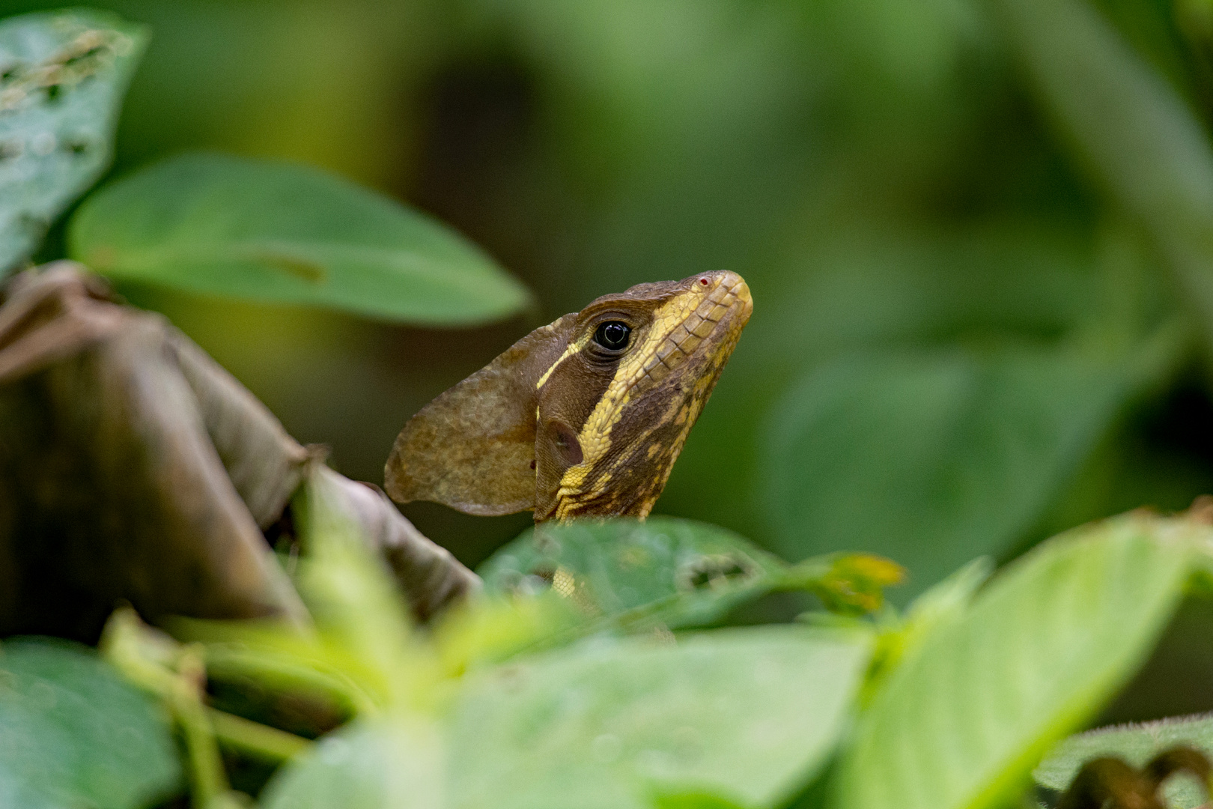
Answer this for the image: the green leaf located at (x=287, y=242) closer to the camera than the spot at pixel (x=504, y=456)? yes
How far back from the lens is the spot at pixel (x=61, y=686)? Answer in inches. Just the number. 8.1
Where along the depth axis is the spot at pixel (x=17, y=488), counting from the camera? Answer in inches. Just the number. 8.3
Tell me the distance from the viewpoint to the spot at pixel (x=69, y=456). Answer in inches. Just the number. 8.2
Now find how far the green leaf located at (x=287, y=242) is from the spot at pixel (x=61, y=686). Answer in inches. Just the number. 5.4
